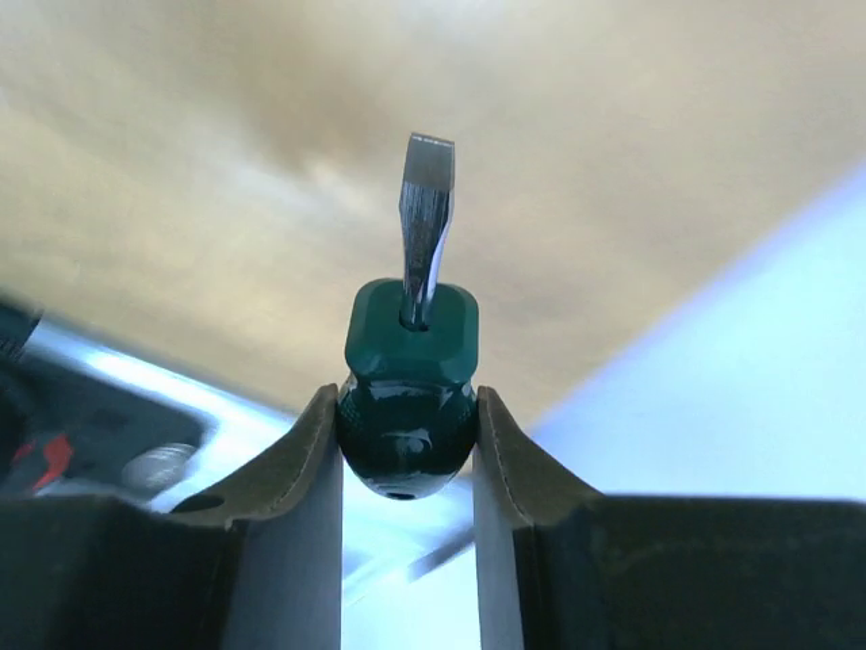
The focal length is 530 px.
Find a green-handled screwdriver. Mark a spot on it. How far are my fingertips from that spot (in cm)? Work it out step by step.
Where the fingertips would meet: at (414, 398), depth ≈ 14.9 cm
Green-handled screwdriver: at (407, 413), depth ≈ 11.2 cm
Ahead = object depth - fingertip depth = 11.2 - 14.9 = -3.7 cm
Right of the fingertips ≈ 0.0 cm
Down from the fingertips ≈ -0.2 cm
Distance = √(ahead² + right² + down²) = √((-3.7)² + 0.0² + (-0.2)²) = 3.7 cm
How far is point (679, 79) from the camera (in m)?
0.20
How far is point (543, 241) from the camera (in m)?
0.23
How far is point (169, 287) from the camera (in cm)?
21.0
